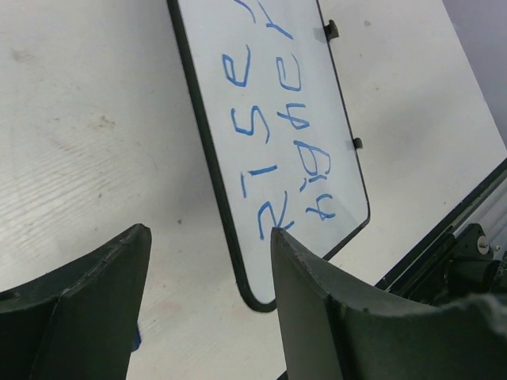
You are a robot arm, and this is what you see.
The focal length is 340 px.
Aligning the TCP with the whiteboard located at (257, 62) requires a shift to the right.
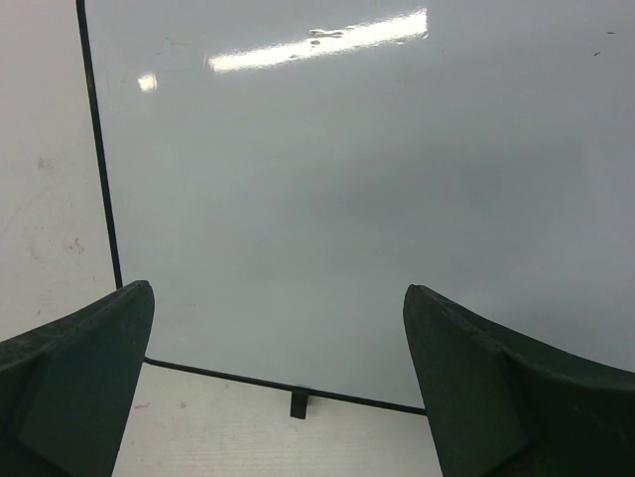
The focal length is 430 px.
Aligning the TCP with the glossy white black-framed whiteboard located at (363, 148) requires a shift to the right.
